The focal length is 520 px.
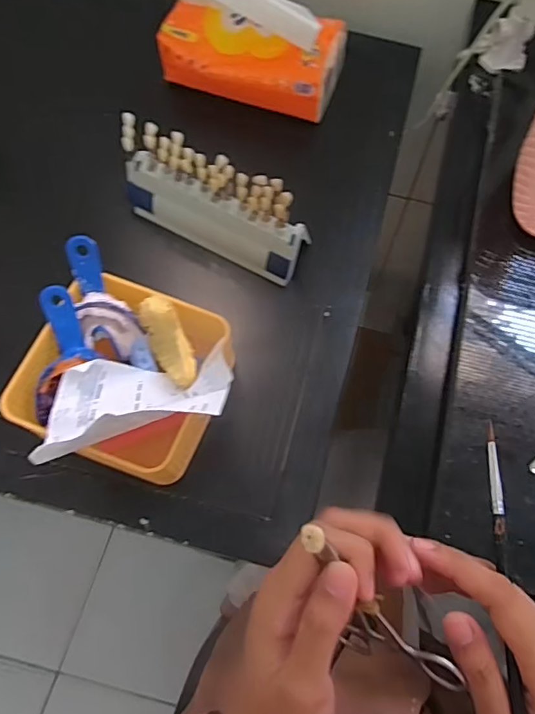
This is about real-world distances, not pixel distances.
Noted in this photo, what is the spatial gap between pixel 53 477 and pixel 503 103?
1.771 ft

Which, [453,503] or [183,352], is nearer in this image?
[453,503]

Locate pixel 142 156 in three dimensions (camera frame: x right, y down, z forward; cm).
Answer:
(-11.3, -18.3, 48.7)

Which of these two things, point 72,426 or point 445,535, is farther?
point 72,426

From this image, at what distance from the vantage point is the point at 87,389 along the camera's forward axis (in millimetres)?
392

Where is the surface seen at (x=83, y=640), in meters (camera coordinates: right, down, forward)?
(-0.374, 0.583, 1.074)

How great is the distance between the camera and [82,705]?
1.032 m

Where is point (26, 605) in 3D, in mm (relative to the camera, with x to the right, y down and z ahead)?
(-591, 615, 1306)

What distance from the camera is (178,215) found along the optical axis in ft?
1.644

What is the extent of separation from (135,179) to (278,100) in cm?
17.7

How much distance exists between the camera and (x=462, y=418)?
368mm

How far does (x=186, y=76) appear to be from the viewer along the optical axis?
1.849ft

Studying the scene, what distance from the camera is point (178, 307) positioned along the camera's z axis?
16.32 inches

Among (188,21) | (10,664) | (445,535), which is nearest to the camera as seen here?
(445,535)

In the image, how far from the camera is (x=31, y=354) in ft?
1.315

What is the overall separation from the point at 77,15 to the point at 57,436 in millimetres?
614

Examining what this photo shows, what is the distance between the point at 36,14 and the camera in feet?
2.329

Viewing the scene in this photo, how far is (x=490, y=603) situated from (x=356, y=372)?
256mm

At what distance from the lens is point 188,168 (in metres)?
0.460

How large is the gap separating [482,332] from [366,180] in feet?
0.789

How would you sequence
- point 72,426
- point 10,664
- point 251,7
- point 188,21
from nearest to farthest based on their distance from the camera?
point 72,426 < point 251,7 < point 188,21 < point 10,664

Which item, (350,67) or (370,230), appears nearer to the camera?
(370,230)

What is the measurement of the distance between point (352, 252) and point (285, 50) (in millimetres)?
220
